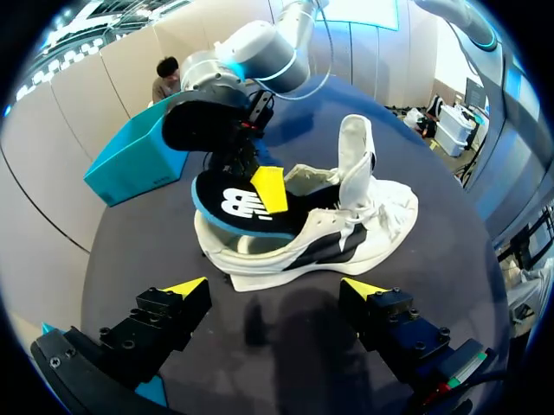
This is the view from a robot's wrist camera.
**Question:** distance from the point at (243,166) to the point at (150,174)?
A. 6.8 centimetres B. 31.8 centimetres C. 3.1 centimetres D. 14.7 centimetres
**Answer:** B

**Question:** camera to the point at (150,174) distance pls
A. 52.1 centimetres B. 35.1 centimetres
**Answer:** B

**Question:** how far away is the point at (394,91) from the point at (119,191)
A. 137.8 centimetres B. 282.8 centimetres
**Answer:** B

